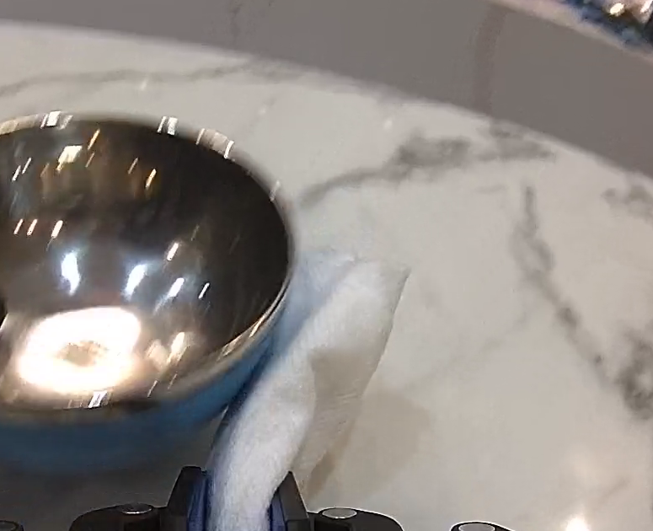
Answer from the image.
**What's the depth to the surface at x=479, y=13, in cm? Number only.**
123.7

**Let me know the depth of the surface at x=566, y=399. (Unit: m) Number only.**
0.256

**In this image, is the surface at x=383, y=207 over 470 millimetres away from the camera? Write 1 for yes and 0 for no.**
0

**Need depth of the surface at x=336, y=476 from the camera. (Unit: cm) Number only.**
20.6

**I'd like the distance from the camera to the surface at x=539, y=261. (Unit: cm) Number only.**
32.8

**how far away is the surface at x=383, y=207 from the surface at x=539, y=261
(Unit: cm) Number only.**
8.9

